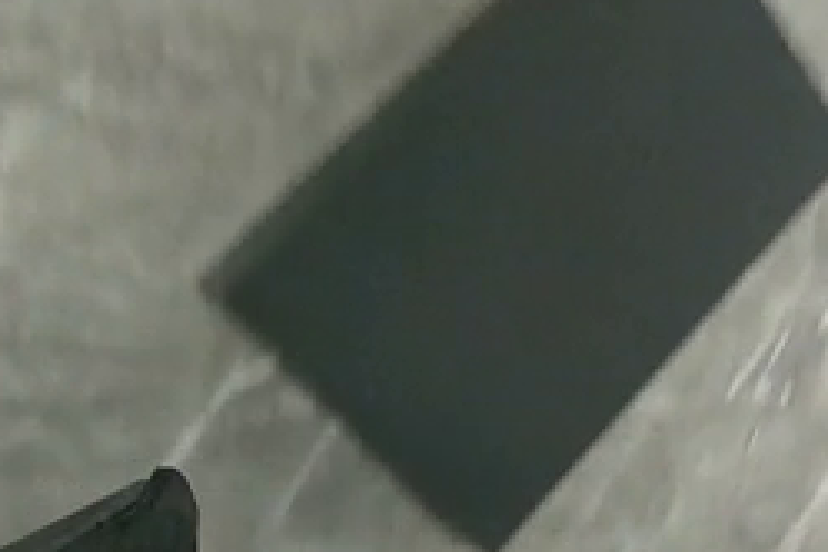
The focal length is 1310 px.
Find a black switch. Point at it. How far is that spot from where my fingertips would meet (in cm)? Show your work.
Where the fingertips would meet: at (558, 519), depth ≈ 14.9 cm
Black switch: at (477, 280), depth ≈ 31.9 cm
Ahead = object depth - fingertip depth = 31.9 - 14.9 = 17.0 cm
Right of the fingertips ≈ -2.7 cm
Down from the fingertips ≈ -3.8 cm
Total distance = √(ahead² + right² + down²) = √(17.0² + (-2.7)² + (-3.8)²) = 17.6 cm
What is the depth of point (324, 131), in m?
0.318
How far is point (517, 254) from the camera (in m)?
0.323
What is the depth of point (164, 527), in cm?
14.2
